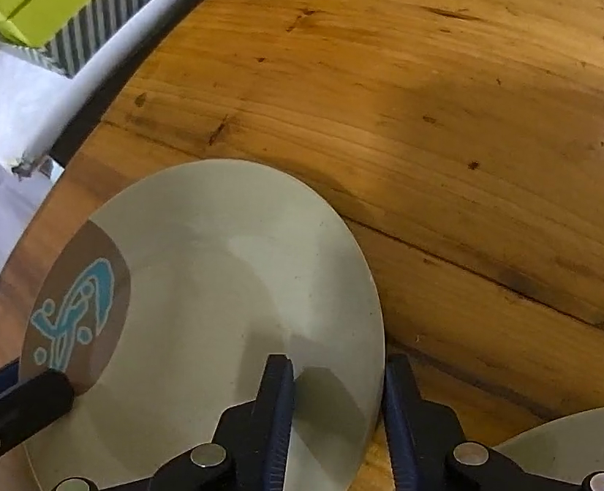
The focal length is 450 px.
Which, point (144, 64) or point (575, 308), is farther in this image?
point (144, 64)

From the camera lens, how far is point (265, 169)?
155 millimetres

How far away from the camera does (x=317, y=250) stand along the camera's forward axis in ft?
0.452

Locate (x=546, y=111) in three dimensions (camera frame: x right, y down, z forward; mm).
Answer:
(94, -52, 150)

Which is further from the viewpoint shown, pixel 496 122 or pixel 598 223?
pixel 496 122

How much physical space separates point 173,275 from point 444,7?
0.177 metres

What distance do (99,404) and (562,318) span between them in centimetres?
16.4

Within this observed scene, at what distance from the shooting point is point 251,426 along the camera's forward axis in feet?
0.289

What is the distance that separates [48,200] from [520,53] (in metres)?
0.258

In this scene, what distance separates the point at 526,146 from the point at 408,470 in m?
0.123

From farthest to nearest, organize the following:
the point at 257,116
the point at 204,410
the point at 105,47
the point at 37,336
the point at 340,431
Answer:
the point at 105,47, the point at 257,116, the point at 37,336, the point at 204,410, the point at 340,431

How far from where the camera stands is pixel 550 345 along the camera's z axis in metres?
0.117

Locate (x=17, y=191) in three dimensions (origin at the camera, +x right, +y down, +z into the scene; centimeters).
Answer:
(-69.1, -13.2, 92.8)

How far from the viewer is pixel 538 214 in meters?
0.135

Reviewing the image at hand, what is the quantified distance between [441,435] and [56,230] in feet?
0.708

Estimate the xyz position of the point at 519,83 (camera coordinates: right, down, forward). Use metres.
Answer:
(0.088, -0.067, 0.160)

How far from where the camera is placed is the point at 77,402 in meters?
0.154

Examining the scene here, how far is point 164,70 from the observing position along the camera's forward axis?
24.5cm

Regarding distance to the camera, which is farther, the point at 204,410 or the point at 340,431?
the point at 204,410

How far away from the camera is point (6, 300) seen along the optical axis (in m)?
0.213

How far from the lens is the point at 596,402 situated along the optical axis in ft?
0.343

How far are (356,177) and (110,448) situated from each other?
0.137 metres

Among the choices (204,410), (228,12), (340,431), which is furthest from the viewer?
(228,12)
